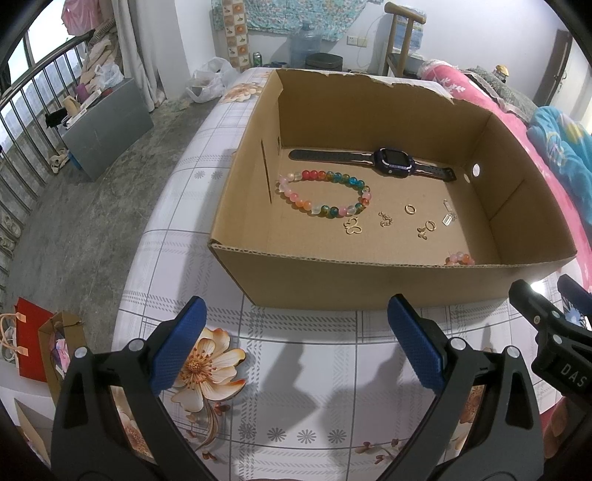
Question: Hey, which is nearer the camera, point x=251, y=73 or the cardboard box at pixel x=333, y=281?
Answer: cardboard box at pixel x=333, y=281

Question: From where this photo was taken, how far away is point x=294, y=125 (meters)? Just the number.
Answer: 0.258

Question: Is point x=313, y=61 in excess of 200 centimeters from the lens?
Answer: No.

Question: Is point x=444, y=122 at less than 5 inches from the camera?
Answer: No.

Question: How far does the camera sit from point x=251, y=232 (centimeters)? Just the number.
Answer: 15.3

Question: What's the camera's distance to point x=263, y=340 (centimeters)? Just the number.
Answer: 17.1

